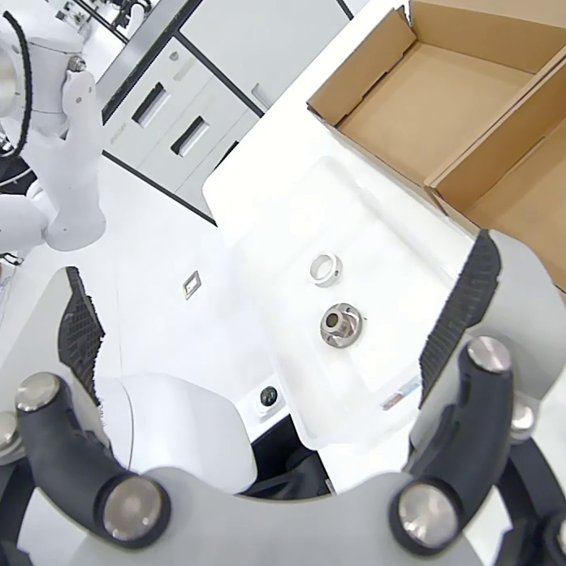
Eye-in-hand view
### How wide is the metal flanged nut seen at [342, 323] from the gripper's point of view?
4.9 cm.

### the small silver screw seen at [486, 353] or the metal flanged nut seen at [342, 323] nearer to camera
The small silver screw.

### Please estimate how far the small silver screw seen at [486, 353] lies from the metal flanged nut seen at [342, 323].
39.7 cm.

